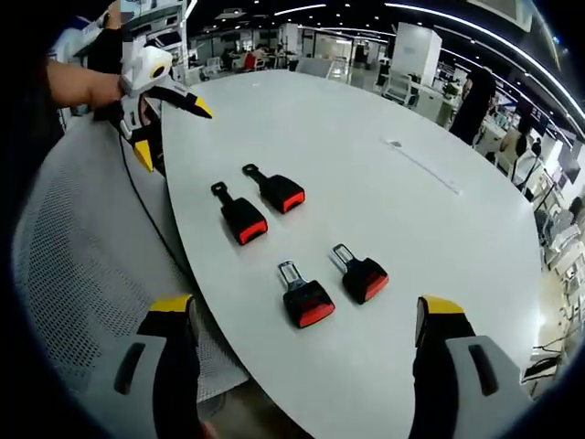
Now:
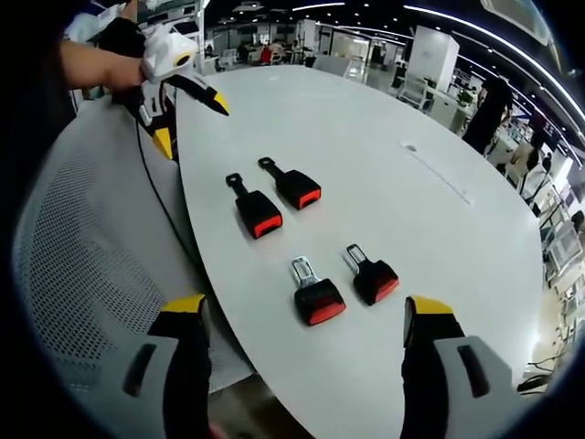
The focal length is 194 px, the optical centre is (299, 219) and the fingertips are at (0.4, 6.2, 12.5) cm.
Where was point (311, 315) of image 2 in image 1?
[300, 317]
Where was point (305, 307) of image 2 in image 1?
[294, 310]
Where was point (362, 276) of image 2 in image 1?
[350, 275]
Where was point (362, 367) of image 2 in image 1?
[356, 366]
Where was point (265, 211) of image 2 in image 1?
[250, 217]
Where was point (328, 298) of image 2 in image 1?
[316, 300]
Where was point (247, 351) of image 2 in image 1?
[240, 357]
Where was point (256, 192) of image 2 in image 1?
[240, 199]
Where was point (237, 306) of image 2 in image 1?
[228, 313]
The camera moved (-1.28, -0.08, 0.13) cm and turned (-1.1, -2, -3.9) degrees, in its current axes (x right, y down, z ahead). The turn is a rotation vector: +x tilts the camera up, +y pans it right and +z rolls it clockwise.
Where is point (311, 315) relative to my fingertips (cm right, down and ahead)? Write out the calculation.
In image 1: (300, 317)
Lens distortion: too large to triangulate
Depth by eye: about 20.3 cm
Right of the camera: about 1.3 cm
Down from the camera: about 11.0 cm
From the fingertips = (right, down, depth) - fingertips = (1.3, 11.0, 20.3) - (0.4, 6.2, 12.5) = (0.9, 4.8, 7.8) cm
Between the fingers? no
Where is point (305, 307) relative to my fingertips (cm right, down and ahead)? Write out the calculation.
In image 1: (294, 310)
Lens distortion: too large to triangulate
Depth by eye: about 20.8 cm
Right of the camera: about 0.7 cm
Down from the camera: about 10.2 cm
From the fingertips = (right, down, depth) - fingertips = (0.7, 10.2, 20.8) - (0.4, 6.2, 12.5) = (0.3, 4.0, 8.3) cm
Between the fingers? no
